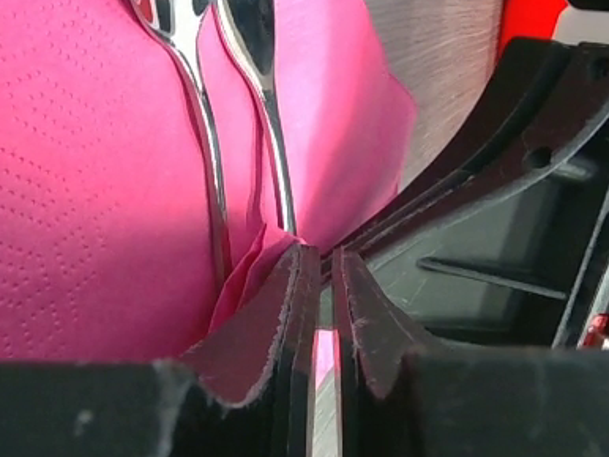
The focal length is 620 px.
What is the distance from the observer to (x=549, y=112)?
17.8 cm

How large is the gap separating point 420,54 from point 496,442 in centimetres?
25.4

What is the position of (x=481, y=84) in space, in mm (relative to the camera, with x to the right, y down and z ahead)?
(123, -100, 417)

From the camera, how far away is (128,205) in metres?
0.113

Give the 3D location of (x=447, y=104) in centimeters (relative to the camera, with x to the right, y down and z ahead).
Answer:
(7.8, -6.8, 33.0)

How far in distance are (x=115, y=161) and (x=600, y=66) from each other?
14.4 cm

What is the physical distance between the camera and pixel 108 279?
111 mm

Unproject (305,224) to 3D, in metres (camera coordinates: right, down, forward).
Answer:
(0.000, -0.001, 0.182)

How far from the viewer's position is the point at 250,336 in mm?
92

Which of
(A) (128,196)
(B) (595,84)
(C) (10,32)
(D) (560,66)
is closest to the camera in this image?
(C) (10,32)

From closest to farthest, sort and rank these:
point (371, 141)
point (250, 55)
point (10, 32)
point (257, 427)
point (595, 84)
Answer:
point (257, 427)
point (10, 32)
point (250, 55)
point (595, 84)
point (371, 141)

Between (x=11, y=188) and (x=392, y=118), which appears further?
(x=392, y=118)

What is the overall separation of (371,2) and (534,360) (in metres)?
0.187

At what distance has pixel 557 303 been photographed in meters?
0.187

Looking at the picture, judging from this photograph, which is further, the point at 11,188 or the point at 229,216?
the point at 229,216

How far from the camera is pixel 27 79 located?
8.8 centimetres

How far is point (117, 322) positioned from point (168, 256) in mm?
16

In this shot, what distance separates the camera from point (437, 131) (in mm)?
323

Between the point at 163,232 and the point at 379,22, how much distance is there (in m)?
0.126

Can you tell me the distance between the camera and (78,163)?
0.328ft

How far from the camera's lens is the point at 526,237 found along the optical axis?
0.187 m

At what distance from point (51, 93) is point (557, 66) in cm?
16.4

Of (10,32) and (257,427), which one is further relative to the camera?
(10,32)
